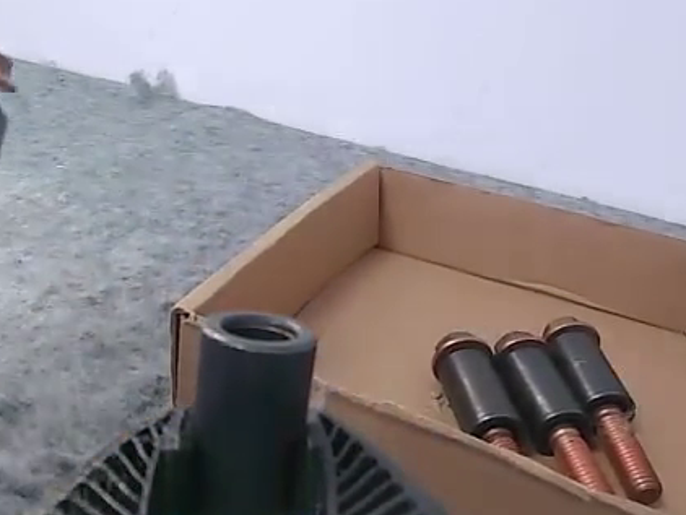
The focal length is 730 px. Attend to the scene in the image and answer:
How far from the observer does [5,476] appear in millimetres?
233

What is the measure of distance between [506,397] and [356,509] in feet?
0.668

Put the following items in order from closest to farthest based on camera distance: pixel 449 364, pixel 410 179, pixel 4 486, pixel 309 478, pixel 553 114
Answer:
pixel 309 478
pixel 4 486
pixel 449 364
pixel 410 179
pixel 553 114

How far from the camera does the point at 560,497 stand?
0.691 feet

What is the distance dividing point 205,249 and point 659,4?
1.074ft

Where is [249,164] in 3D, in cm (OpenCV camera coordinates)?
(-6.4, -6.3, 49.9)

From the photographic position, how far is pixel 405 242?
1.394 feet

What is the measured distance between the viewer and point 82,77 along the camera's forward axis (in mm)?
623

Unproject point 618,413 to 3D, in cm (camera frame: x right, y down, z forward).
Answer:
(10.7, 6.1, 29.3)

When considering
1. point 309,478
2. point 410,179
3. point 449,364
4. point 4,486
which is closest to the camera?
point 309,478

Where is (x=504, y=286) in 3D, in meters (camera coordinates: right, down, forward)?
(0.088, 0.016, 0.408)

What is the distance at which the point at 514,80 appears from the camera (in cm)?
54.1

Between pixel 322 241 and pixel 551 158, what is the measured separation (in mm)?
261

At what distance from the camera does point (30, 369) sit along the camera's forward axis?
28.5 cm

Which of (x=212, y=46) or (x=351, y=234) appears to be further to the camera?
(x=212, y=46)

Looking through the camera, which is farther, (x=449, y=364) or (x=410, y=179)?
(x=410, y=179)

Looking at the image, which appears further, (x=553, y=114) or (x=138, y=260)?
(x=553, y=114)

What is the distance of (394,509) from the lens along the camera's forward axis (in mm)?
97

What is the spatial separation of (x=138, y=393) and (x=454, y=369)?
127 mm

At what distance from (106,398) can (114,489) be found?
18.4 centimetres

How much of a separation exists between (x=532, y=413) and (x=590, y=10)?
0.319m

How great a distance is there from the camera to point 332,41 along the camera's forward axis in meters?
0.579

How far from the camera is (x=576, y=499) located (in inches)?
8.19
